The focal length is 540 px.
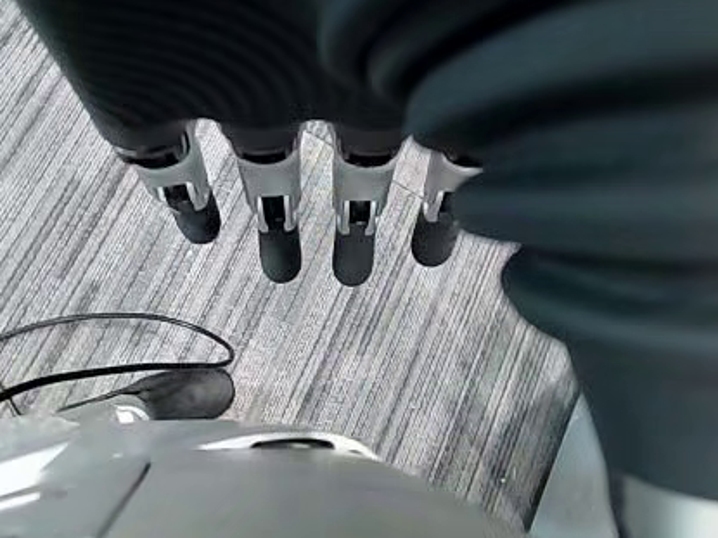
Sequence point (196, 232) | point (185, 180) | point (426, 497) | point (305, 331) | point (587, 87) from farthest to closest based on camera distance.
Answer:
point (305, 331)
point (196, 232)
point (185, 180)
point (426, 497)
point (587, 87)

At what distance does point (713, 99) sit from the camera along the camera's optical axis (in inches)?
1.80

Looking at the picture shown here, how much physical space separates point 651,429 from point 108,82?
0.087 m

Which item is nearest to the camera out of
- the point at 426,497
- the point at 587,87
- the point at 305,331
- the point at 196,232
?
the point at 587,87

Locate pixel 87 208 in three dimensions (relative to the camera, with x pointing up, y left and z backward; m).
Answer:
(0.058, 0.266, -0.524)

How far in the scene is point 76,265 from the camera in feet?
1.667

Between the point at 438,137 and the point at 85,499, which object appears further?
the point at 85,499

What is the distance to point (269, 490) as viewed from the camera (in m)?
0.118

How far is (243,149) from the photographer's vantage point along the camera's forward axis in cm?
11.8

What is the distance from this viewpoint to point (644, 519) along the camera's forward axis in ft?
0.242

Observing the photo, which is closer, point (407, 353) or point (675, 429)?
point (675, 429)

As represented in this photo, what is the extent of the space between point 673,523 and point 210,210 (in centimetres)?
14.7

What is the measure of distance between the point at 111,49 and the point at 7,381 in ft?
1.652

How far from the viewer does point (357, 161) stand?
0.411 feet

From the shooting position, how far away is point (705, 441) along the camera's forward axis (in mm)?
63

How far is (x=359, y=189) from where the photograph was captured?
0.455 ft

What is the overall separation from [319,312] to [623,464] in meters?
0.512

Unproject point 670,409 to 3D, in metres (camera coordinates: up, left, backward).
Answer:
(-0.016, -0.036, -0.063)

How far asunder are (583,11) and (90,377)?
532 mm

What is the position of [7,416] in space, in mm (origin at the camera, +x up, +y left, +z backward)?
(-132, 316, -458)

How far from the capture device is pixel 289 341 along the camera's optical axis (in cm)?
56.1

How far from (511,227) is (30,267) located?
21.17 inches

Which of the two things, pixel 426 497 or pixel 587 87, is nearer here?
pixel 587 87
